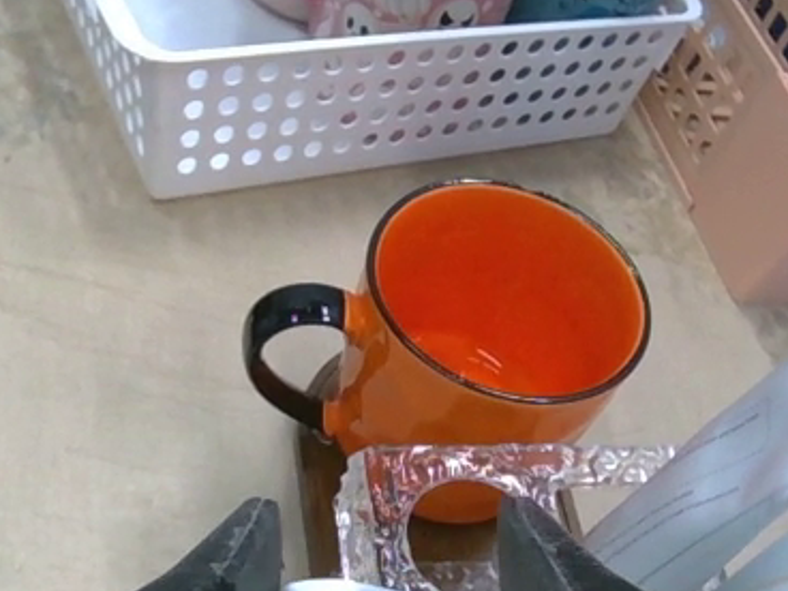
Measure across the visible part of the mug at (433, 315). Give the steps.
Physical size ≈ 12.3 cm
Edge pixels: (245, 325), (647, 304)
Size in the image = √((647 - 245)² + (325 - 304)²) = 403 px
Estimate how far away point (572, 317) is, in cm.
31.9
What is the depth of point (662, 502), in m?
0.210
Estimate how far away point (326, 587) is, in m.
0.129
